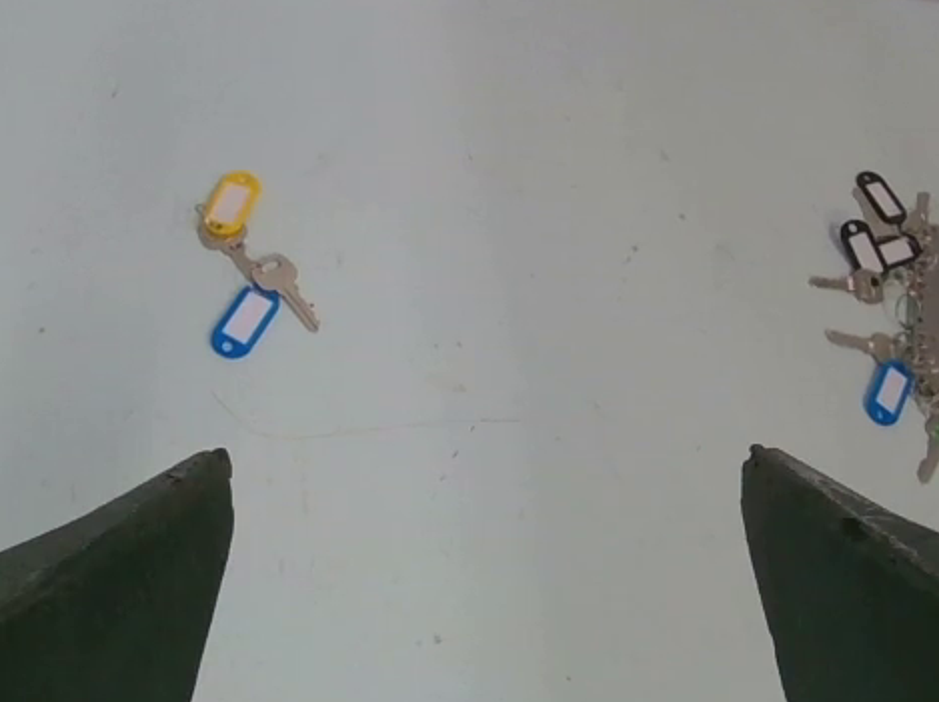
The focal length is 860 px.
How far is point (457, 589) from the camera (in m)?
0.429
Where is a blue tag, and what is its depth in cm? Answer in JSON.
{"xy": [887, 391], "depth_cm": 54.0}
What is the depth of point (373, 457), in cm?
45.0
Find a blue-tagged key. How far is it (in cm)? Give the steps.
Pixel: (245, 321)
Edges: (222, 354), (264, 293)
Apparent span = sqrt((264 - 222)^2 + (354 - 293)^2) = 74 px
True span ≈ 4.1 cm
Depth = focal length * true span / apparent span = 860 * 4.1 / 74 = 47.6 cm
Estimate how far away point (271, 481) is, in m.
0.432
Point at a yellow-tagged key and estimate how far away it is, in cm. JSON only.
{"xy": [227, 211], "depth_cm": 49.2}
